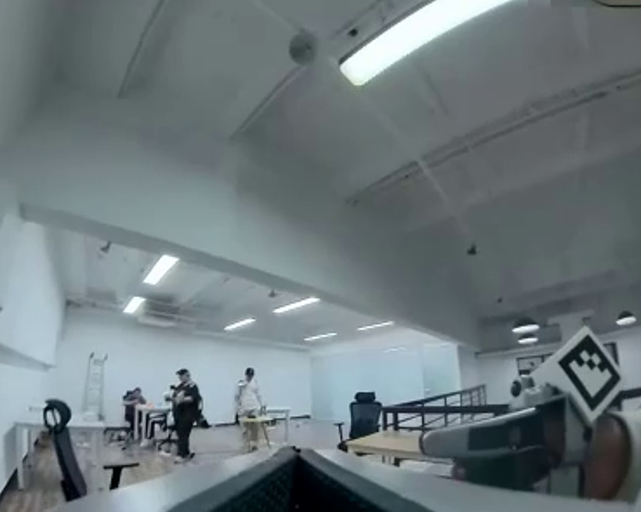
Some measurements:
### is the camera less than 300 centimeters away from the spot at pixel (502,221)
No

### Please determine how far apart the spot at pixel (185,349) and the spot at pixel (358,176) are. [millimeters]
Approximately 6327 millimeters

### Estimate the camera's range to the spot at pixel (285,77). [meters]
Approximately 1.842 meters

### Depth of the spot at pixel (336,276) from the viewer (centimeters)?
Approximately 271.1 centimeters

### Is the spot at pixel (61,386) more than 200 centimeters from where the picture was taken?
Yes

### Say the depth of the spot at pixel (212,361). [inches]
Approximately 252.8 inches

